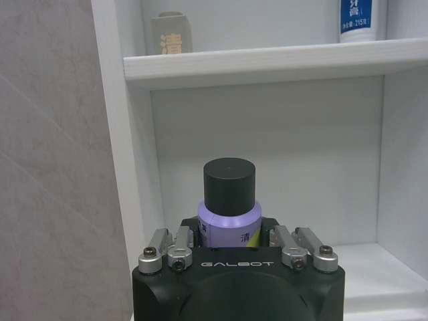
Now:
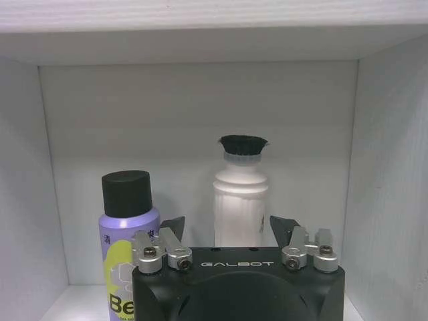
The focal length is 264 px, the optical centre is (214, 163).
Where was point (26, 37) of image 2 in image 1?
[192, 76]
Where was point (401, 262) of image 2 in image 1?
out of view
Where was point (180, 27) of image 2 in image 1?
[294, 67]
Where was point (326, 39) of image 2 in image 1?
[373, 68]
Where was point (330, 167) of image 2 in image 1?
[365, 153]
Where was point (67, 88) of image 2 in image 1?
[174, 105]
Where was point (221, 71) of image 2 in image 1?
[286, 88]
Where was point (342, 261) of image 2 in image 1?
[377, 222]
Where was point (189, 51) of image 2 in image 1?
[278, 78]
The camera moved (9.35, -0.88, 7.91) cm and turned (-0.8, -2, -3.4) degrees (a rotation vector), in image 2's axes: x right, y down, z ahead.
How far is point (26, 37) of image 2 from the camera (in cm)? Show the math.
In image 1: (192, 76)
Lens distortion: small
Without the rotation = (192, 76) rotated by (0.8, 2, 3.4) degrees = (206, 71)
Disparity in x = 206 − 26 = 180 px
Pixels from centre = 206 − 214 = -8 px
Depth = (focal length × move right − pixels from centre × move ahead) / disparity = (264 × 9.35 − (-8) × 7.91) / 180 = (2468.4 − (-63.28)) / 180 = 2531.68 / 180 = 14.1 cm
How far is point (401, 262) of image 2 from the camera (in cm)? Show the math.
In image 1: out of view, so can't triangulate
Depth by eye ≈ 15.6 cm
